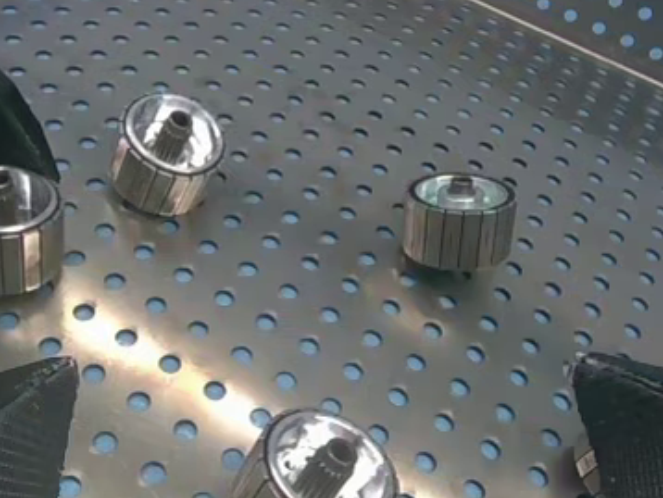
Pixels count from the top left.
- Find the depth of the loose roller at pixel (317, 493). Answer in inches.
= 6.7
- How far is the point at (589, 186) from where the picture was taken in inches?
= 13.6
- Taking the point at (336, 352) as the reference, how far behind it is the point at (221, 30) in depth in inches?
= 4.5
- How far would I have to move to get from the point at (656, 200) to the loose roller at pixel (317, 493) in a straight line in inches?
= 9.8
- Distance, the point at (221, 30) to the point at (67, 110) in inches?
= 4.0
- From this vantage point, how far off is the point at (67, 110) in inches?
= 11.0
- how far away is the point at (6, 2) from the camera in this shot
Answer in inches.
= 12.5
